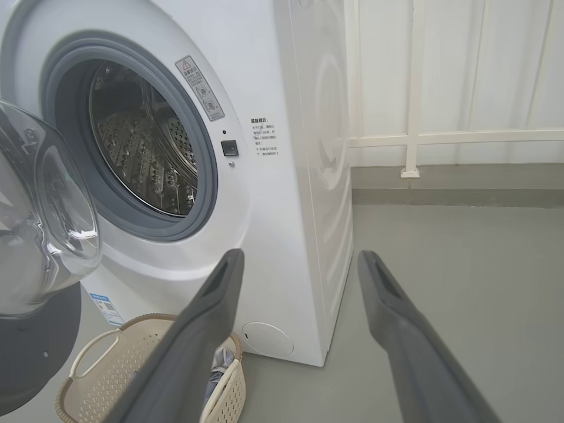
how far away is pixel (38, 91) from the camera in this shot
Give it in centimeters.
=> 48.2 centimeters from the camera.
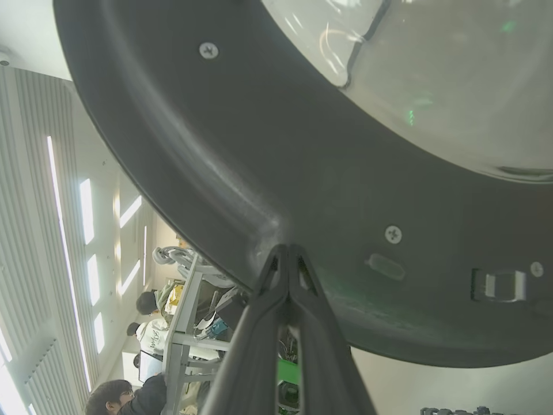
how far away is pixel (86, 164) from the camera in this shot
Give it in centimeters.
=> 234.0 centimeters from the camera.
